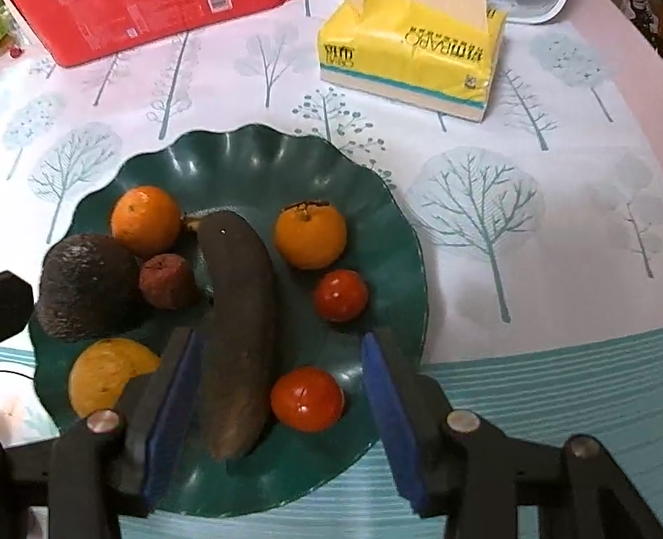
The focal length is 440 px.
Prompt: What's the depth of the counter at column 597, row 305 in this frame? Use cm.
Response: 23.1 centimeters

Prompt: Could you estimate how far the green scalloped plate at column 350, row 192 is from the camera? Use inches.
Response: 10.1 inches

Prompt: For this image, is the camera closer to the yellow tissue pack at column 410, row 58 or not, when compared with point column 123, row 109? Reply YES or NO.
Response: YES

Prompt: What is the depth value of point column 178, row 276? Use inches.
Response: 8.8 inches

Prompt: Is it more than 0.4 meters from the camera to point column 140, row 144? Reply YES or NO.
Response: NO

